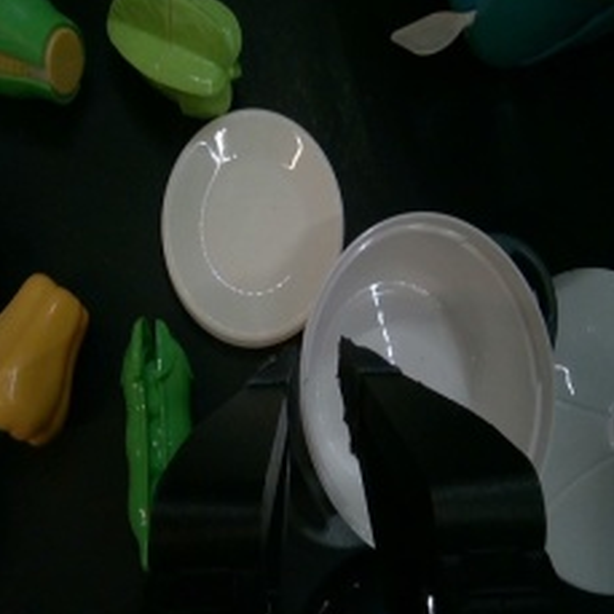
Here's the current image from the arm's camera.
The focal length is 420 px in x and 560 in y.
<question>Give me the range from the camera to the white plate at 242,218. Report lengths in millimetres.</question>
<answer>231 millimeters</answer>
<question>Determine the distance from the pot at 443,333 to the white plate at 242,218. Report lengths in millimetres.</question>
<answer>115 millimeters</answer>
<question>How far away does the white stand at 593,433 sit from the point where this was shot, in millimetres?</question>
<answer>229 millimeters</answer>
<question>The pot at 443,333 is it farther from camera than pixel 521,178?</question>
<answer>no</answer>
<question>So how far away from us is pixel 119,556 in this picture, in millimetres?</question>
<answer>207 millimeters</answer>
<question>Please compute the straight-line distance between pixel 368,33 and the white stand at 593,433. Report lengths in millimetres.</question>
<answer>216 millimeters</answer>
<question>How far does the camera sit from pixel 89,459, in millimetres?</question>
<answer>212 millimeters</answer>
<question>Straight-line distance, pixel 521,178 to pixel 89,459, in millimetres?</question>
<answer>272 millimeters</answer>
